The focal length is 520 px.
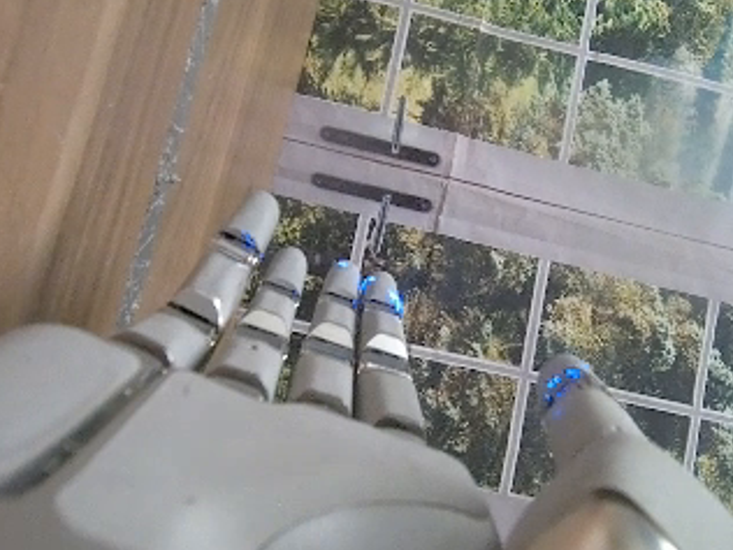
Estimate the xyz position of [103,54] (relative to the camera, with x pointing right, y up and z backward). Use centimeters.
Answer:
(-9.5, 7.4, -19.7)

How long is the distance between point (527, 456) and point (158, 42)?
1.581 feet

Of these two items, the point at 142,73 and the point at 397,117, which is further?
the point at 397,117

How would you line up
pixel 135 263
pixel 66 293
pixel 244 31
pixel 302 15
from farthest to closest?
pixel 302 15 → pixel 244 31 → pixel 135 263 → pixel 66 293

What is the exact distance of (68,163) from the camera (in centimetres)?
19.3

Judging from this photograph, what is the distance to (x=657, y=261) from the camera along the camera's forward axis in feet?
1.803

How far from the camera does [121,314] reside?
10.45 inches

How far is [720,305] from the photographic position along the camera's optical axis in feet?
1.801

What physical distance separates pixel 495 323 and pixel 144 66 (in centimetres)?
41.1

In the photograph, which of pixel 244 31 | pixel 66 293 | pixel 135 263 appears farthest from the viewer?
pixel 244 31

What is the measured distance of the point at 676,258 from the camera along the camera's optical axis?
0.550 m

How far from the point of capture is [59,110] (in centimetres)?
18.0

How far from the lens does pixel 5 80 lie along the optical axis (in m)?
0.155

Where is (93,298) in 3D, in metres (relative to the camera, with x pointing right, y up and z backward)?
(-0.116, -0.009, -0.233)

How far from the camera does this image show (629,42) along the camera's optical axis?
0.559 metres

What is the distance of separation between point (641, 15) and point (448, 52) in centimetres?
22.2

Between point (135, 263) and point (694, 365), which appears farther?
point (694, 365)

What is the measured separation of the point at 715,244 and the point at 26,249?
0.623 metres

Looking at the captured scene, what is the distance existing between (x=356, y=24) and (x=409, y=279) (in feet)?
0.843

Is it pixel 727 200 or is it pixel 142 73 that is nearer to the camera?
pixel 142 73

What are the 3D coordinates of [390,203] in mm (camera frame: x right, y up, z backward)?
(27, 69, -544)

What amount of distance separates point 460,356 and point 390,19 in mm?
339

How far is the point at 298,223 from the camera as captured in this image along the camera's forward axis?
0.539m
